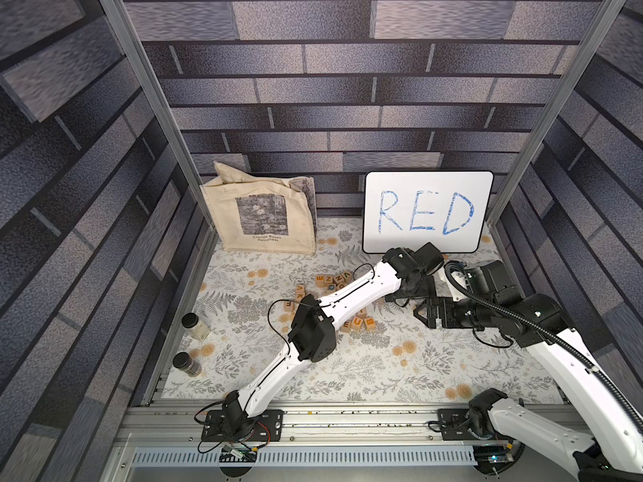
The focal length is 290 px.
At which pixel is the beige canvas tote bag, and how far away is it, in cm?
(247, 211), 100.8 cm
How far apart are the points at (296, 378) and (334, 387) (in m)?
0.11
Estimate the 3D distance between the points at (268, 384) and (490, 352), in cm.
65.9
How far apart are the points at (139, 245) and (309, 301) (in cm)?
56.1
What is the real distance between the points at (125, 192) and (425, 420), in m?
0.99
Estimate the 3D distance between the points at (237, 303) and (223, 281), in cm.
11.2
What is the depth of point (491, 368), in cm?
85.1
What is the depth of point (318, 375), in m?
0.84
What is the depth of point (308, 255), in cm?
111.2
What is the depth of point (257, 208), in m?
1.00
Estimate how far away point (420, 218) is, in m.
1.00
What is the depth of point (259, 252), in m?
1.12
